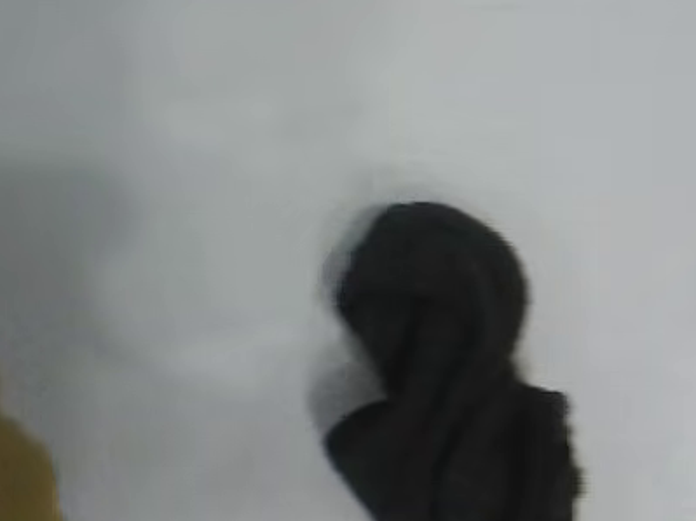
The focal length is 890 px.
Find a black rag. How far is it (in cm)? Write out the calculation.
Location: (459, 464)
Opposite edges: (327, 449), (565, 405)
Apparent size = sqrt((565 - 327)**2 + (449 - 405)**2) = 242 px
Real size ~ 6.9 cm
Distance = focal length * real size / apparent size = 890 * 6.9 / 242 = 25.4 cm
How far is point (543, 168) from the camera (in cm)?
27.5
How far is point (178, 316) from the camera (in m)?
0.29
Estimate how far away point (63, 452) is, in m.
0.29
